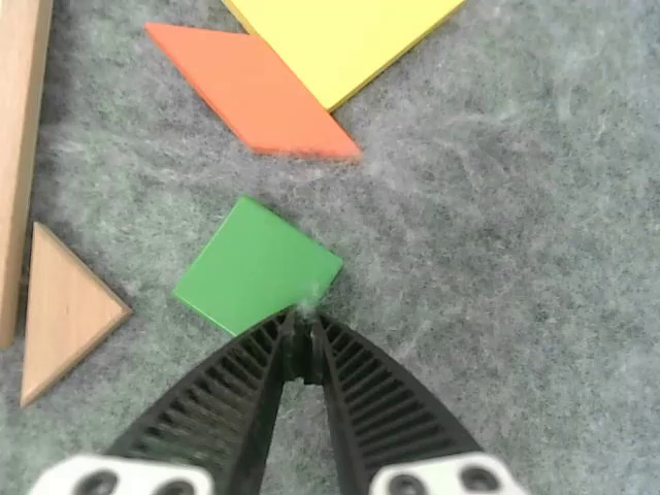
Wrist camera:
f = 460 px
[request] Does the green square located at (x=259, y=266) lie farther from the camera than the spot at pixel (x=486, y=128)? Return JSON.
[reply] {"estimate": false}
